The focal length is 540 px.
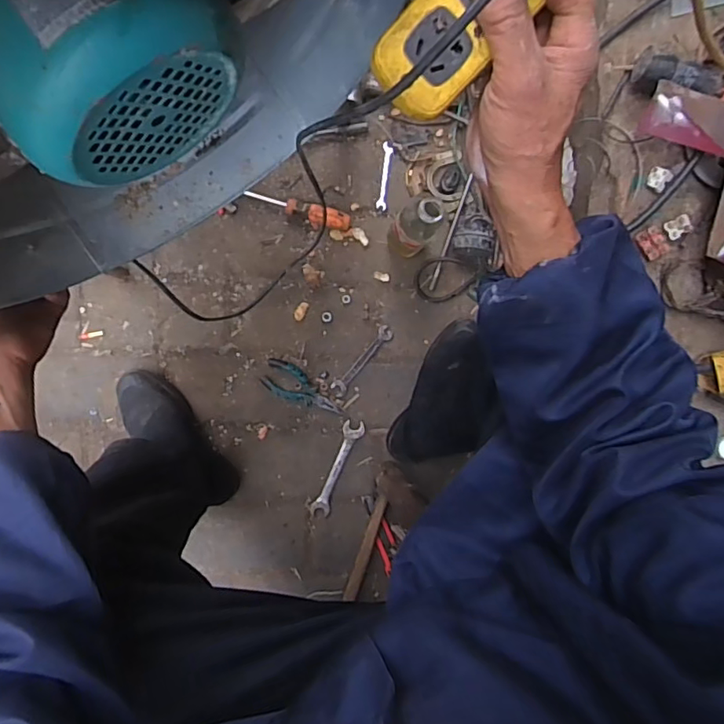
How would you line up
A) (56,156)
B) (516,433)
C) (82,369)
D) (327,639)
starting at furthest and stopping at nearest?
(82,369) > (327,639) > (516,433) > (56,156)

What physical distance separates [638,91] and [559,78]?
0.614 m

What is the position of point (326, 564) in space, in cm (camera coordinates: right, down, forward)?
(-6.3, 35.9, 95.2)

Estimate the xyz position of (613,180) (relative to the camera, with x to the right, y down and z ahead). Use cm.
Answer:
(38.4, -27.7, 81.8)

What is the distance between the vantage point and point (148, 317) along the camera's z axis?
90.5cm

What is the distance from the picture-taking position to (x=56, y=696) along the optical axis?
13.21 inches

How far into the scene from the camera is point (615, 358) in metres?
0.375

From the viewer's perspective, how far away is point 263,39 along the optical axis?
45.4 centimetres

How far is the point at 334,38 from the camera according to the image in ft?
1.398

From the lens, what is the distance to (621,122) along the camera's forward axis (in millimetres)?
805

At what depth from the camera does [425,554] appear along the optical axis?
51.5 centimetres

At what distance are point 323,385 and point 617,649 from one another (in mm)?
701

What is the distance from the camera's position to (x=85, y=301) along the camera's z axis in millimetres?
903

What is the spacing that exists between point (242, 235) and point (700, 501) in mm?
772

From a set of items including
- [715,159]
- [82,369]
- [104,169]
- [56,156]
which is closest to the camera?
[56,156]

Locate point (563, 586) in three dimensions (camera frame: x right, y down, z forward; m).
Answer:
(0.129, 0.144, 0.345)

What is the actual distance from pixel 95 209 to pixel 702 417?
523 millimetres

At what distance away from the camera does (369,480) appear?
94.6 centimetres

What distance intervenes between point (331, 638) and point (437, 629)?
0.192m

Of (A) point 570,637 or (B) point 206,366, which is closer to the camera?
(A) point 570,637

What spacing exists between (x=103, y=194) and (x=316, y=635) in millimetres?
450

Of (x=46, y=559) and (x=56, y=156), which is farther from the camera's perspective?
(x=46, y=559)

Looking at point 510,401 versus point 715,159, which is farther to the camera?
point 715,159
